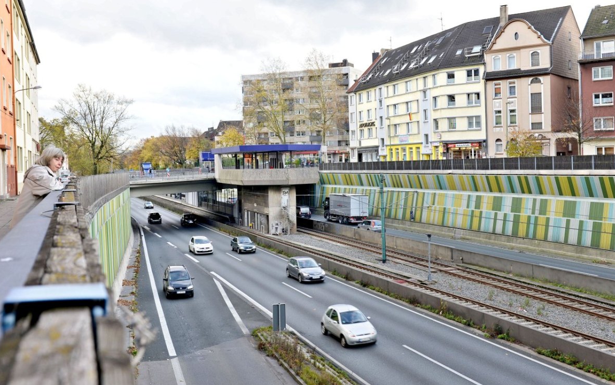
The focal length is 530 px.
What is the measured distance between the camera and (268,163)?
63699 mm

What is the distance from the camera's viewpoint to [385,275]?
35.5 meters

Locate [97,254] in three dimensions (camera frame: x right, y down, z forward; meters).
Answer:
(-1.27, 0.38, 3.21)

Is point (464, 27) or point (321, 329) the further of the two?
point (464, 27)

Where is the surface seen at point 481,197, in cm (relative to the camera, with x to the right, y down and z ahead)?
(1557, 42, 4758)

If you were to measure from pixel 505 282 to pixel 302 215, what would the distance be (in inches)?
1478

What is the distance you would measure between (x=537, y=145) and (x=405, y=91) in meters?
25.7

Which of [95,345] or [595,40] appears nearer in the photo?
[95,345]

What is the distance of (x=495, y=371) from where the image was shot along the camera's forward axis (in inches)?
754

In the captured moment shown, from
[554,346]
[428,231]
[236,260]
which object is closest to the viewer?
[554,346]

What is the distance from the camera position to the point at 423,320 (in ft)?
86.0

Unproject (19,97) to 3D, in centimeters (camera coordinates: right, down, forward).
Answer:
(-2212, -727, 4088)

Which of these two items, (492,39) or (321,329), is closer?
(321,329)

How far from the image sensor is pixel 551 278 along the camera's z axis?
103 ft

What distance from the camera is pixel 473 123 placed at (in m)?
66.1

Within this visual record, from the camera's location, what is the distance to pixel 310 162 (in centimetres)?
7176

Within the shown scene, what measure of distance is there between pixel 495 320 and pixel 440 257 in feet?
56.1

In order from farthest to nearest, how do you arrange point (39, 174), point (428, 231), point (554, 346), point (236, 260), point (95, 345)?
point (428, 231), point (236, 260), point (554, 346), point (39, 174), point (95, 345)

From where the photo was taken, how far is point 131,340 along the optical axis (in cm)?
2060

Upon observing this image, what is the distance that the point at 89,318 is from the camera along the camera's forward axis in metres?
2.02

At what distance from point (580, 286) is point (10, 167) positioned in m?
35.4

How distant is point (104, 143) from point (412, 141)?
41566 millimetres

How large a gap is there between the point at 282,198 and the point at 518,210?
26.0 m
